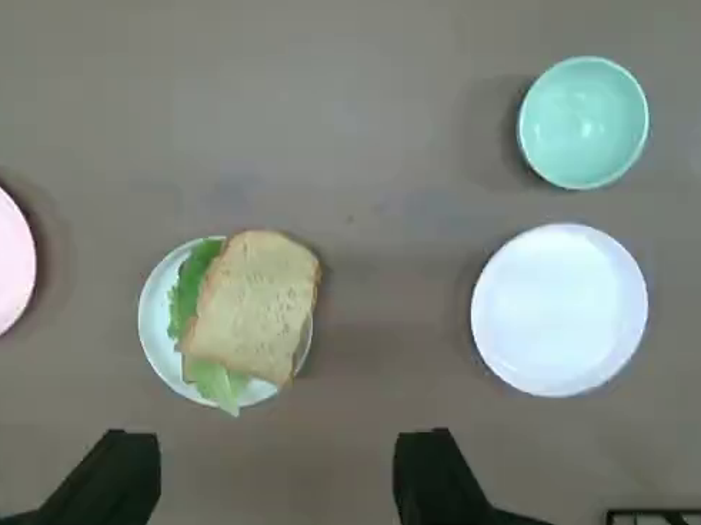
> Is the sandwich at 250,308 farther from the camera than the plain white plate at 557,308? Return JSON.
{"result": false}
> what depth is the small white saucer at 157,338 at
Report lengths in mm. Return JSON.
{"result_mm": 583}
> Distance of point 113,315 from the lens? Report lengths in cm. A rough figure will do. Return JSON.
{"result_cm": 59}
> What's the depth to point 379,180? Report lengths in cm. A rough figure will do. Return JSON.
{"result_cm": 58}
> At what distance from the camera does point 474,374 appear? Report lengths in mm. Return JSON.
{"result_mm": 613}
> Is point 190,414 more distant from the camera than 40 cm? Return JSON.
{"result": true}
